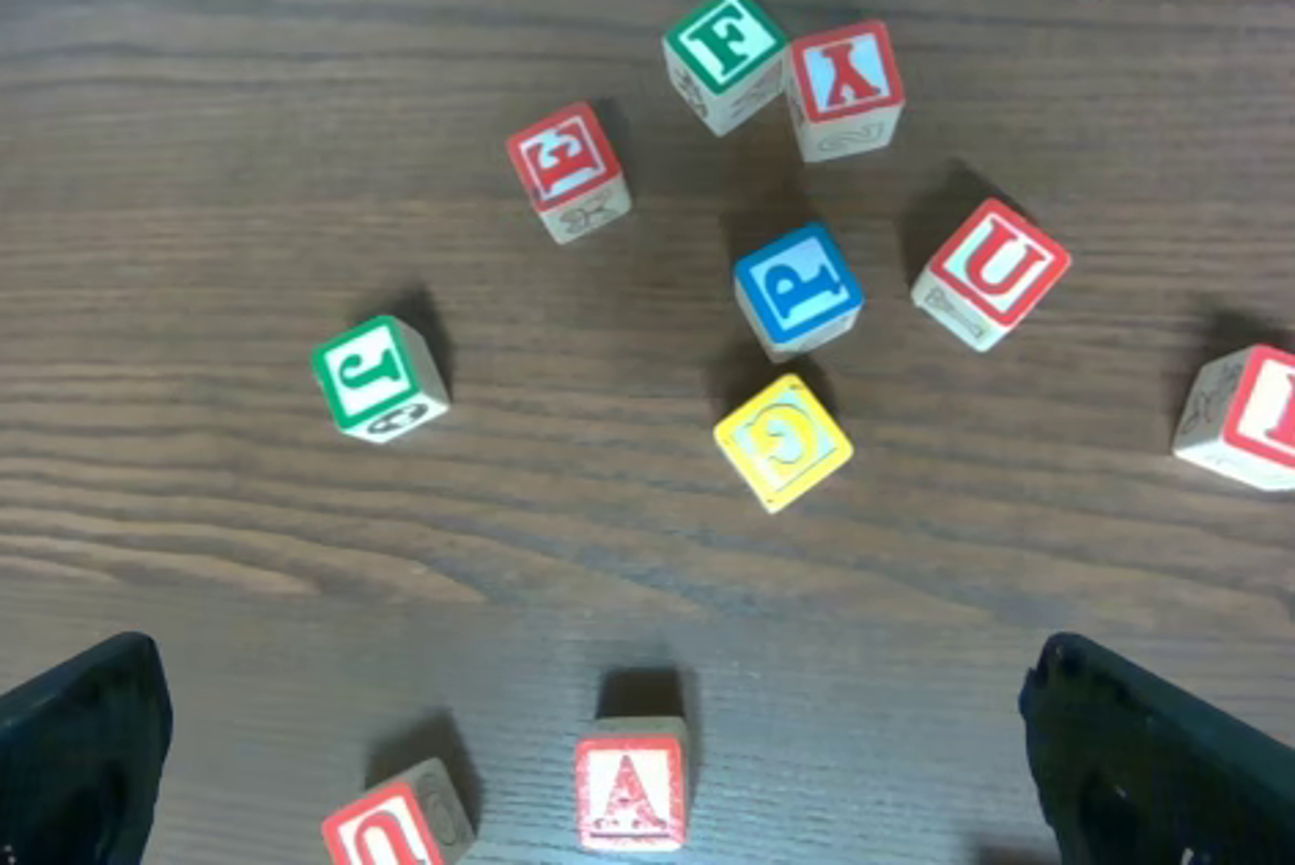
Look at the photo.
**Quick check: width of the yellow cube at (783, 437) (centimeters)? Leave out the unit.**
3.1

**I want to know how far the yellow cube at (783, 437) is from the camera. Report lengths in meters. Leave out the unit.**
0.259

